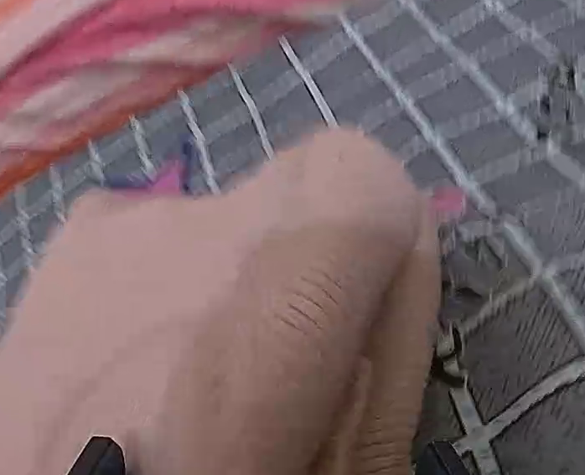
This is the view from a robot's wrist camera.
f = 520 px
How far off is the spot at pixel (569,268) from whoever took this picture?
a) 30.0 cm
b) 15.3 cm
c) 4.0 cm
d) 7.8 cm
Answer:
b
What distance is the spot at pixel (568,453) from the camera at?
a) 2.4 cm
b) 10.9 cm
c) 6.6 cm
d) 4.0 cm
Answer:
b
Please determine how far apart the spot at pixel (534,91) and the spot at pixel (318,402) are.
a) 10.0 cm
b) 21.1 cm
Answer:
b
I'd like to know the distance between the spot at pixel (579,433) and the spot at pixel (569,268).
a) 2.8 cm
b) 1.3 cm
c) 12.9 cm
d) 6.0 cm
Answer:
d
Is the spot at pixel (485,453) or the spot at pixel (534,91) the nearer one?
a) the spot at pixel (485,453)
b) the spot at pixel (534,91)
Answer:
a
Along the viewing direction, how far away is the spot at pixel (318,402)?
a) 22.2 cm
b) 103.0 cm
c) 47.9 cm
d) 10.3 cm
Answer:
d
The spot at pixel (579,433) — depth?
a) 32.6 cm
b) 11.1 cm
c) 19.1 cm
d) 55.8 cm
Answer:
b
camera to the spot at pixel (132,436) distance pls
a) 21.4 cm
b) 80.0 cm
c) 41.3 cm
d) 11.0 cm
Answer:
d
